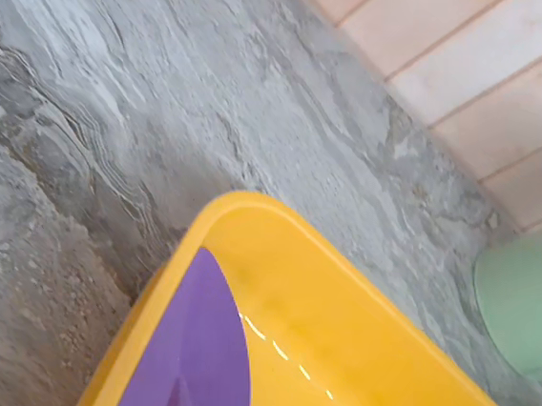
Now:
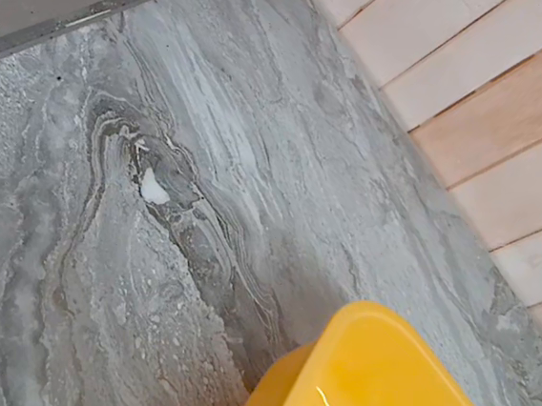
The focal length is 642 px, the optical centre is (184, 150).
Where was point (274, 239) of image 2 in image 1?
[137, 126]
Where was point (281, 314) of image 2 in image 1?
[153, 204]
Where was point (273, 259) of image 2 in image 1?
[138, 148]
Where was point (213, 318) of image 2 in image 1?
[74, 228]
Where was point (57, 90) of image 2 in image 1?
out of view
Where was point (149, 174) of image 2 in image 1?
out of view
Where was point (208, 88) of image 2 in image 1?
out of view
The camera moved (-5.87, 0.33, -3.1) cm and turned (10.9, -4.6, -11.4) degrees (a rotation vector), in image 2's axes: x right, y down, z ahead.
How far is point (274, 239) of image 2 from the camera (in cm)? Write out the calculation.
Same point in image 1: (137, 126)
Lens distortion: small, but non-square pixels can throw off triangulation
Depth by eye ≈ 41.4 cm
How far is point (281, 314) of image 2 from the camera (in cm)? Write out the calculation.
Same point in image 1: (153, 204)
Lens distortion: small, but non-square pixels can throw off triangulation
Depth by eye ≈ 38.8 cm
